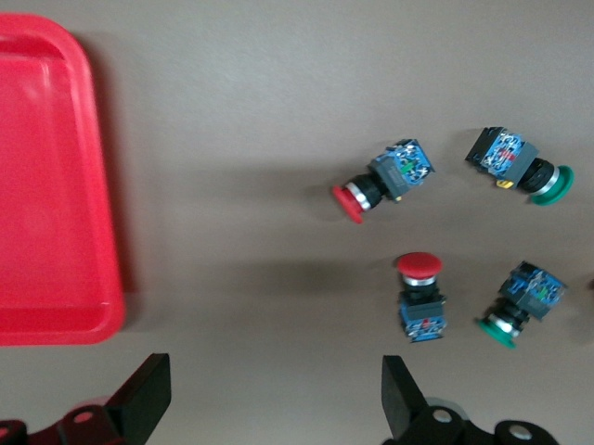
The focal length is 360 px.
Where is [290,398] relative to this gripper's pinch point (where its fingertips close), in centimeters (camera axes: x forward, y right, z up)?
(21.4, 0.1, -11.9)

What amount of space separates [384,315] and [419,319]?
3.8cm

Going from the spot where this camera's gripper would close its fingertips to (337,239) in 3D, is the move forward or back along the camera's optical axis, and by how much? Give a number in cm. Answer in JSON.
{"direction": "forward", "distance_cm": 16.9}

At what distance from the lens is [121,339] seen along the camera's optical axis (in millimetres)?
351

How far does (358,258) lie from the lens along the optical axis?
0.339m

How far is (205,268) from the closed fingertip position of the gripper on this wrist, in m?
0.189

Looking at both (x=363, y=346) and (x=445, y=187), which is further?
(x=363, y=346)

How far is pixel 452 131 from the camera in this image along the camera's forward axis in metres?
0.310

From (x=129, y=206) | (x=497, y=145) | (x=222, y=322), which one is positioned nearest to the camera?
(x=497, y=145)

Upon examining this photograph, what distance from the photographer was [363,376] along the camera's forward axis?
375mm

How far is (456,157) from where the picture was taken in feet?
1.039

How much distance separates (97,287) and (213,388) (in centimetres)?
15.4

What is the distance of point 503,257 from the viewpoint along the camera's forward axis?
1.132 ft

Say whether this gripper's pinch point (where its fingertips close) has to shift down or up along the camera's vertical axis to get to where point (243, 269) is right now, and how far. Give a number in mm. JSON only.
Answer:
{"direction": "up", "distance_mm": 22}

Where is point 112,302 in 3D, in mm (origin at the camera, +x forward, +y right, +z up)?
(308, -161, -66)

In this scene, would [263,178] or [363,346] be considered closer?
[263,178]

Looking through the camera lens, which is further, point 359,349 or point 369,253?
point 359,349

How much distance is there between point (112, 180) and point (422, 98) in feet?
0.899

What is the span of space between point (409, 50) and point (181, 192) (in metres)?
0.225

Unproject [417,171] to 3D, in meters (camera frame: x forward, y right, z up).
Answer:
(0.292, 0.095, 0.045)

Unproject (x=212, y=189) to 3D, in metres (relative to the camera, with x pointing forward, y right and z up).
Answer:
(0.315, -0.077, 0.032)

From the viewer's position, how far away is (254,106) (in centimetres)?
29.8

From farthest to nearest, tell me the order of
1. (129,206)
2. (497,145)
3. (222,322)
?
(222,322) → (129,206) → (497,145)

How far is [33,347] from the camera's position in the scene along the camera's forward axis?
350mm

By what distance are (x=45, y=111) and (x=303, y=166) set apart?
21.6 cm

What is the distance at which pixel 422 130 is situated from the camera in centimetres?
30.9

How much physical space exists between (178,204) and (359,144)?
0.548ft
